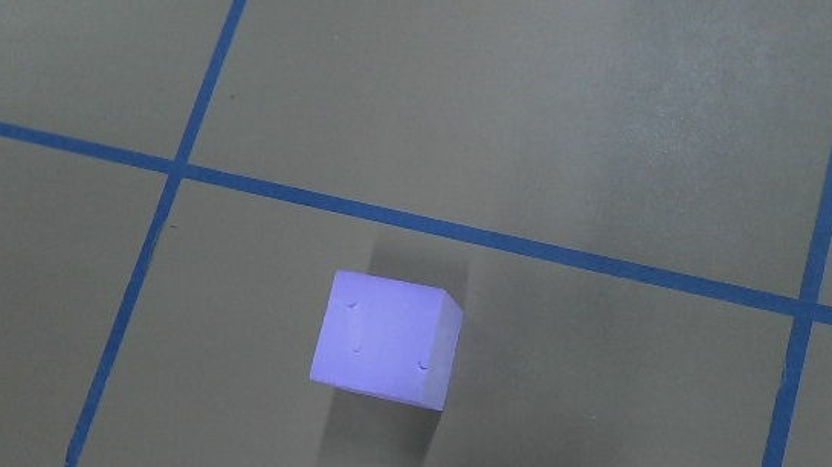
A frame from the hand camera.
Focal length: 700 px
Before I do anything, I need to know how wide the block located at (390, 331) is. Tell me briefly. Answer: About 7.6 cm, judging by the image.
From this vantage point, how far off is the block located at (390, 331)? Answer in a sentence. Answer: The block located at (390, 331) sits about 36.3 cm away.
